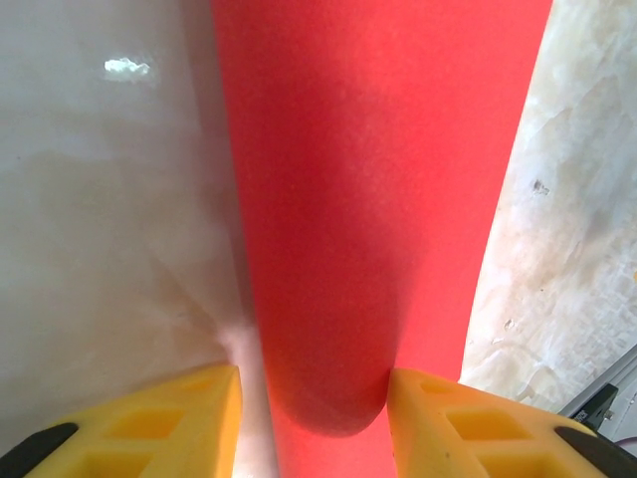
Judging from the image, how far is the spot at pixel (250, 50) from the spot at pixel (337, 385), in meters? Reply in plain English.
About 0.075 m apart.
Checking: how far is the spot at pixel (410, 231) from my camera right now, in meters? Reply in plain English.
Close to 0.097 m.
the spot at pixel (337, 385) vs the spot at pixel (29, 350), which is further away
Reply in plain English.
The spot at pixel (337, 385) is more distant.
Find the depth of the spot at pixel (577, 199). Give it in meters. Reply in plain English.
Looks like 0.182 m.
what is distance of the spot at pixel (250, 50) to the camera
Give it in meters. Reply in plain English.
That's 0.062 m.
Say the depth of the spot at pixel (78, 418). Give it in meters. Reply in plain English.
0.066 m or so.
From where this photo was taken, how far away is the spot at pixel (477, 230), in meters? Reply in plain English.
That's 0.128 m.
